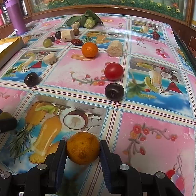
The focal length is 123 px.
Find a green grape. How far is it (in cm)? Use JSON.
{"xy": [47, 42], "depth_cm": 29.0}
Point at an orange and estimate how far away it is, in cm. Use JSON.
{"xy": [82, 148], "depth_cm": 10.0}
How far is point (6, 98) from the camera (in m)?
0.21
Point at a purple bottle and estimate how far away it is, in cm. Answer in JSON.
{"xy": [16, 15], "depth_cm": 38.2}
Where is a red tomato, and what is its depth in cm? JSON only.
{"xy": [113, 71], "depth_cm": 17.9}
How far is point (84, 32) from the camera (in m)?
0.34
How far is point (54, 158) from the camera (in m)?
0.08
